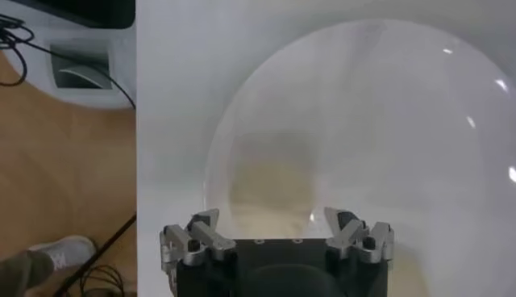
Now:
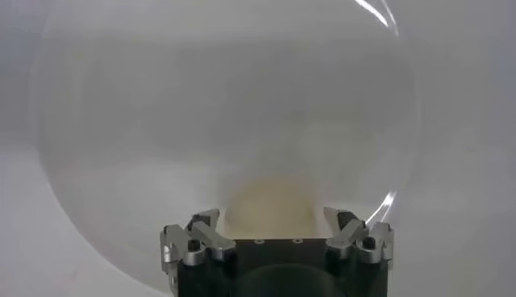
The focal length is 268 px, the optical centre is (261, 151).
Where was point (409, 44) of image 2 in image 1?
out of view
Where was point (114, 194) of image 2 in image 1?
hidden
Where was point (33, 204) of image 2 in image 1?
hidden
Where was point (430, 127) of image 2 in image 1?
out of view
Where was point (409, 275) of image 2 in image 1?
out of view
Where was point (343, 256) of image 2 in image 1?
on the gripper
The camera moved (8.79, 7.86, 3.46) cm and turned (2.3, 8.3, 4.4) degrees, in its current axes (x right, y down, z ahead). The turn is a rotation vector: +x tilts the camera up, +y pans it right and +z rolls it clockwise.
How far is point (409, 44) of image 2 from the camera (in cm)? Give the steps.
Same point in image 1: out of view, so can't triangulate
Depth ~ 23.3 cm
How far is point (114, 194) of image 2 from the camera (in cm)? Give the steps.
Same point in image 1: hidden, so can't triangulate
Depth ~ 21.9 cm
